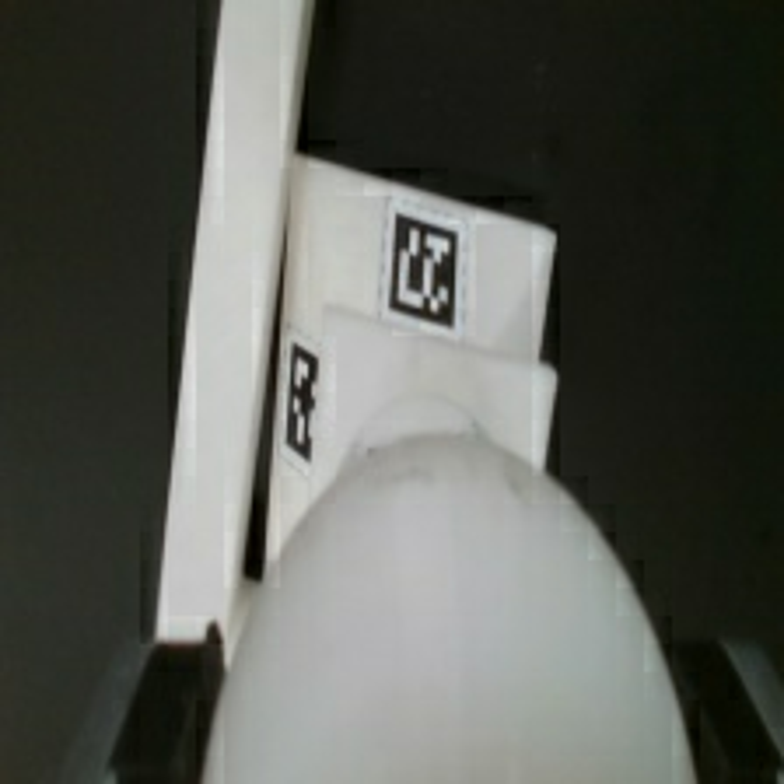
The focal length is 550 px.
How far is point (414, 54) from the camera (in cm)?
17.7
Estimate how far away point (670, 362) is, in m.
0.198
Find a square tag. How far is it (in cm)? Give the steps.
Location: (421, 278)
Edge pixels: (382, 265), (463, 269)
Span in the image = sqrt((463 - 382)^2 + (269 - 265)^2) = 81 px
Actual span ≈ 2.6 cm
Depth = focal length * actual span / span in the image = 550 * 2.6 / 81 = 17.7 cm
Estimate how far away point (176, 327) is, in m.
0.185
